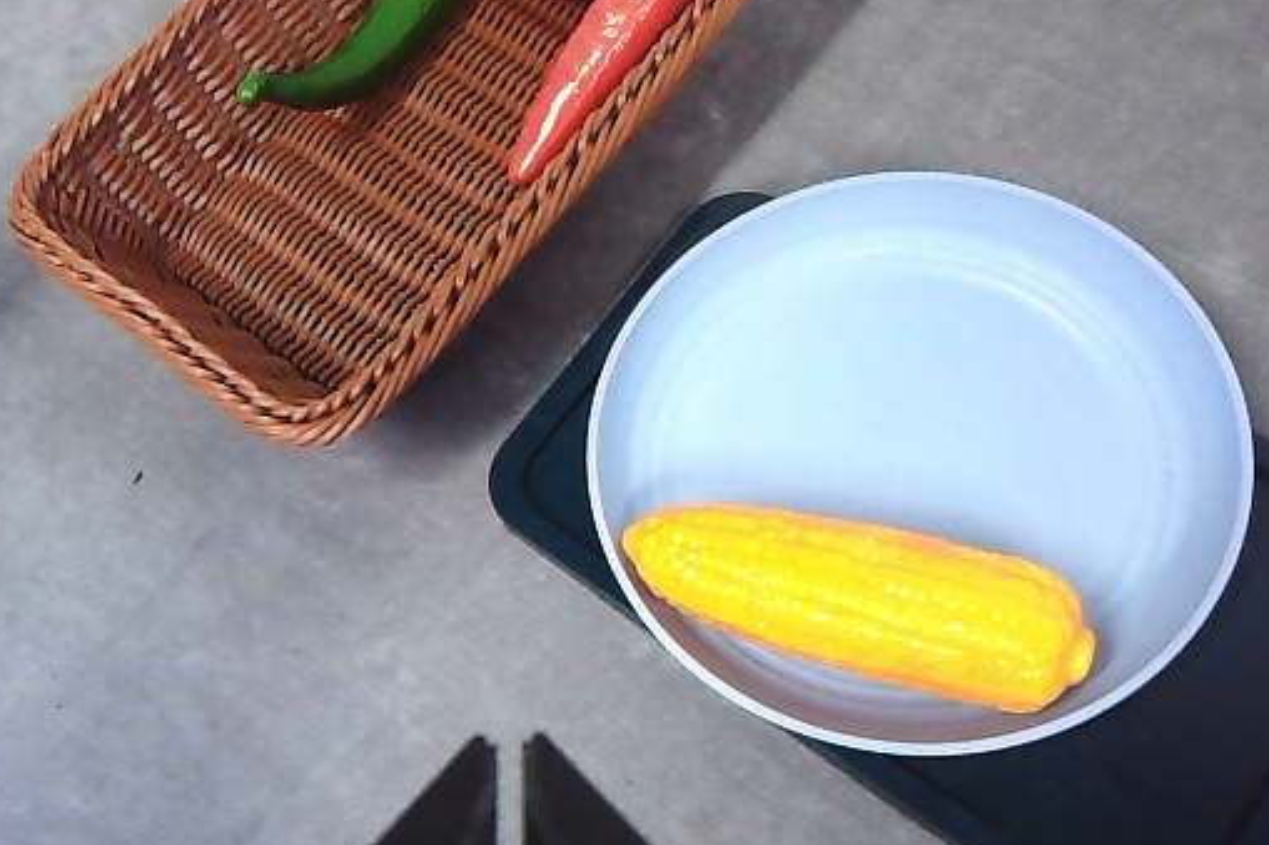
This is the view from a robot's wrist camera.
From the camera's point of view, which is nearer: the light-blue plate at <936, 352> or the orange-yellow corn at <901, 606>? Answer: the orange-yellow corn
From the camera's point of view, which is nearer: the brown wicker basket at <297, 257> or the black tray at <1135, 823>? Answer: the black tray
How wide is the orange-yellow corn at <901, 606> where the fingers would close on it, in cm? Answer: roughly 4.3 cm
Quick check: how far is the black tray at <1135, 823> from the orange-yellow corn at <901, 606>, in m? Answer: roughly 0.092 m
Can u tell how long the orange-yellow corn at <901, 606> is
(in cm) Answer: roughly 13.8 cm
